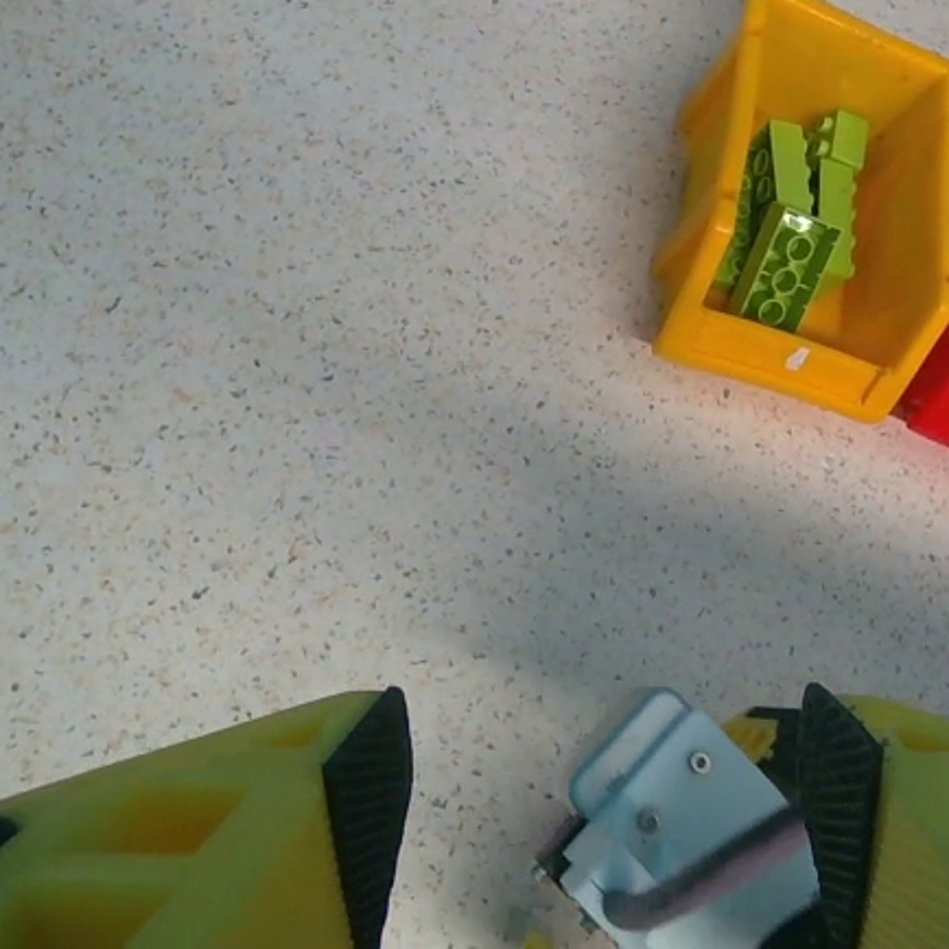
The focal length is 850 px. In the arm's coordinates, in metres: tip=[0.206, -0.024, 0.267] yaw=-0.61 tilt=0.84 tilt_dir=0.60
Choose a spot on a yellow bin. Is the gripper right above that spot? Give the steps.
Yellow bin: at (801, 62)
Going straight down, the gripper lands at: (364, 696)
Offset right in the image ≈ 0.179 m
Offset up in the image ≈ 0.302 m
Image right, in the arm's axes = (cos(yaw), sin(yaw)) = (cos(-0.61), sin(-0.61)) = (0.820, -0.573)
Image up, in the arm's axes = (-sin(yaw), cos(yaw)) = (0.573, 0.820)
Move = offset right * image right + offset up * image up = 0.179 * (0.820, -0.573) + 0.302 * (0.573, 0.820) = (0.320, 0.145) m
Goal = tip + move = (0.206, -0.024) + (0.320, 0.145) = (0.526, 0.121) m
Distance to move = sqrt(0.320^2 + 0.145^2) = 0.351 m
Lined up (within 0.02 m)? 0.351 >= 0.02, so no
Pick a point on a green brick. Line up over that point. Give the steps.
Green brick: at (797, 259)
Going straight down, the gripper lands at: (364, 696)
Offset right in the image ≈ 0.175 m
Offset up in the image ≈ 0.197 m
Image right, in the arm's axes = (cos(yaw), sin(yaw)) = (cos(-0.61), sin(-0.61)) = (0.820, -0.573)
Image up, in the arm's axes = (-sin(yaw), cos(yaw)) = (0.573, 0.820)
Move = offset right * image right + offset up * image up = 0.175 * (0.820, -0.573) + 0.197 * (0.573, 0.820) = (0.256, 0.061) m
Goal = tip + move = (0.206, -0.024) + (0.256, 0.061) = (0.462, 0.037) m
Distance to move = sqrt(0.256^2 + 0.061^2) = 0.263 m
Lined up already (within 0.02 m)? 0.263 >= 0.02, so no
